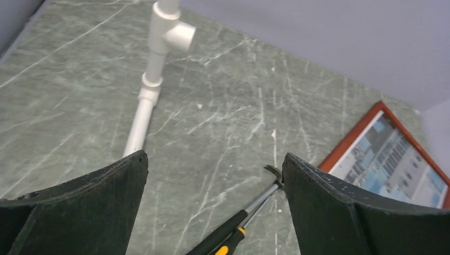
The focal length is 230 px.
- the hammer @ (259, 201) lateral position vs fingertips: right by 70 mm
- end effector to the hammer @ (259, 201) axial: 84 mm
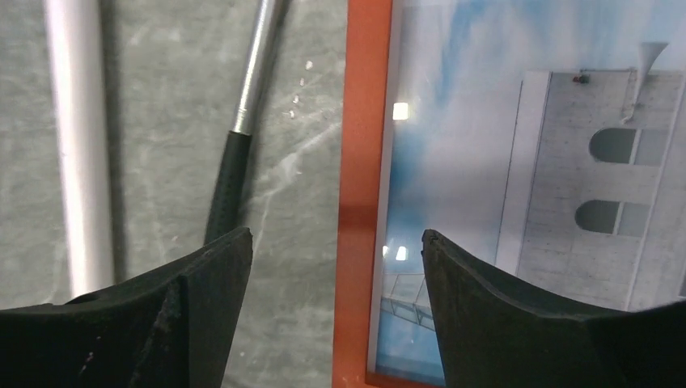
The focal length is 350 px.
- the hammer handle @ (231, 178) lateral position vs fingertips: left by 67 mm
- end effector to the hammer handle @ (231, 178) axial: 63 mm
